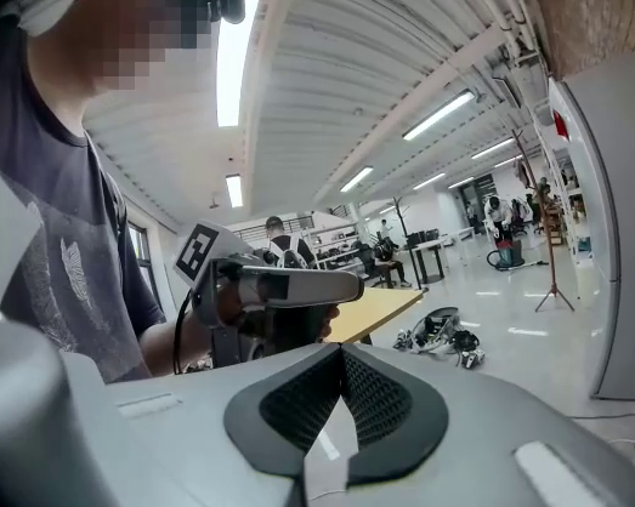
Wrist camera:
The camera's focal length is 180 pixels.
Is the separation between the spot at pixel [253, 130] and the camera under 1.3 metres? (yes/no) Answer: No.
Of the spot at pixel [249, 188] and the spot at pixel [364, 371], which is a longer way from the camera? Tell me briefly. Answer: I'd go with the spot at pixel [249, 188].
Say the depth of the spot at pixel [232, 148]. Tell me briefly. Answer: Maybe 2.23 metres.
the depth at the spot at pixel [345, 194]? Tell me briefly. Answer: It's about 4.41 metres away.
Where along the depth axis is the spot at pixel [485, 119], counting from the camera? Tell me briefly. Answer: Close to 2.26 metres.
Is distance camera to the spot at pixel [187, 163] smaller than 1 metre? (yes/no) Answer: No.
